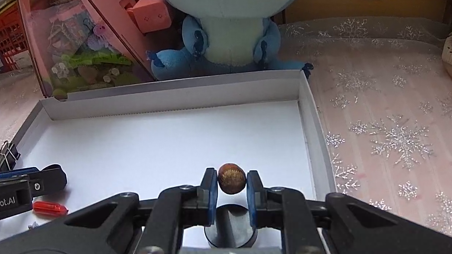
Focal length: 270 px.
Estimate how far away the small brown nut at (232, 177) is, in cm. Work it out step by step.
Real size ~ 1.5 cm
Edges: (232, 163), (232, 194)
Size in pixels = 194 - 163 = 31 px
Distance = focal length * real size / size in pixels = 270 * 1.5 / 31 = 13.1 cm
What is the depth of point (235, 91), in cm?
25.0
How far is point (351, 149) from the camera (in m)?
0.204
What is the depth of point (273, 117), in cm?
24.0
